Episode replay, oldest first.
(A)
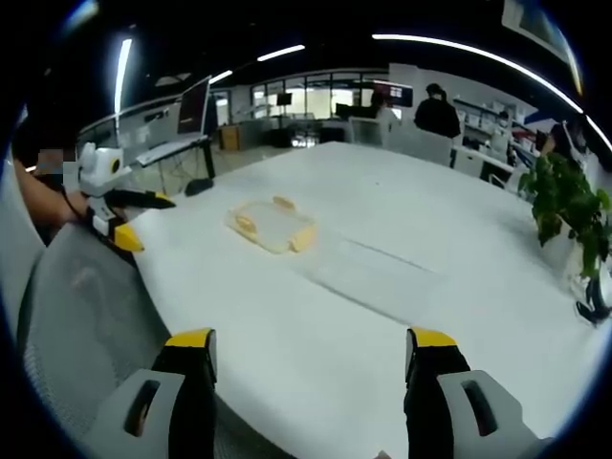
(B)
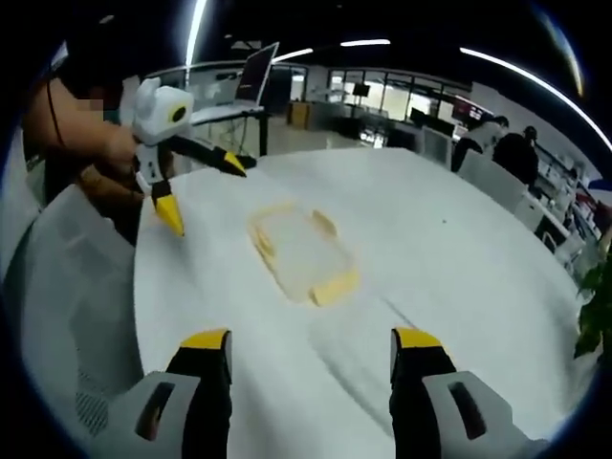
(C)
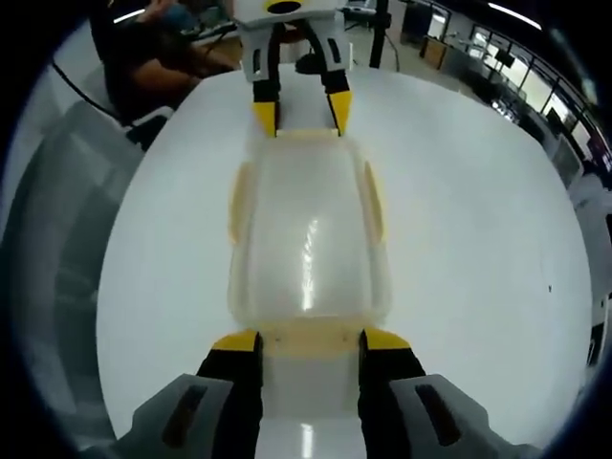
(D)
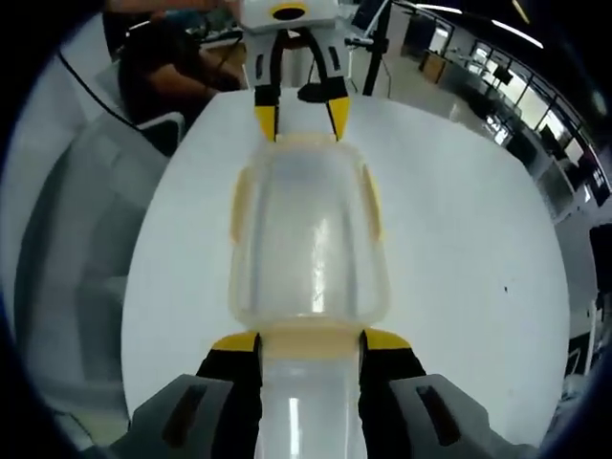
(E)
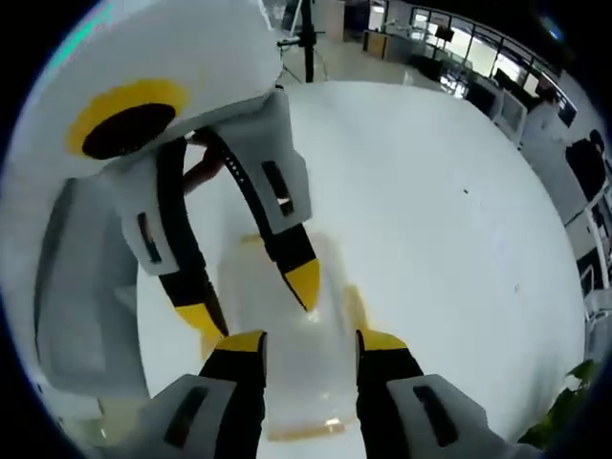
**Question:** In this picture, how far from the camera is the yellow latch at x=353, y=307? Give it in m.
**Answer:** 0.22 meters.

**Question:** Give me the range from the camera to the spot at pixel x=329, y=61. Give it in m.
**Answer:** Its depth is about 2.10 meters.

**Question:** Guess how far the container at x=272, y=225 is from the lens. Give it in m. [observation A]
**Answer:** Depth: 0.38 meters.

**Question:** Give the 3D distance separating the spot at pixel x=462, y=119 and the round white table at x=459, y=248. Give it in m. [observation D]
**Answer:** It comes to 3.53 meters.

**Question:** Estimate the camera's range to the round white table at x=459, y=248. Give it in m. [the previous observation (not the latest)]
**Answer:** About 0.25 meters.

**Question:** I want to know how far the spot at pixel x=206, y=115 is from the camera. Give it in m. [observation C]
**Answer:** It's about 0.24 meters away.

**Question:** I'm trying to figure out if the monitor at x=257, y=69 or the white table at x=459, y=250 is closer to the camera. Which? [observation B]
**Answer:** Going with the white table.

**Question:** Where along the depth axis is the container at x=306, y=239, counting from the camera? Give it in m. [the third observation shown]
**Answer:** About 0.15 meters from the camera.

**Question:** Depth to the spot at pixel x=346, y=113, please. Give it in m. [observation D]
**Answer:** I'd say 0.17 meters.

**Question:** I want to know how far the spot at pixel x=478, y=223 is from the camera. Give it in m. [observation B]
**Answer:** Close to 0.44 meters.

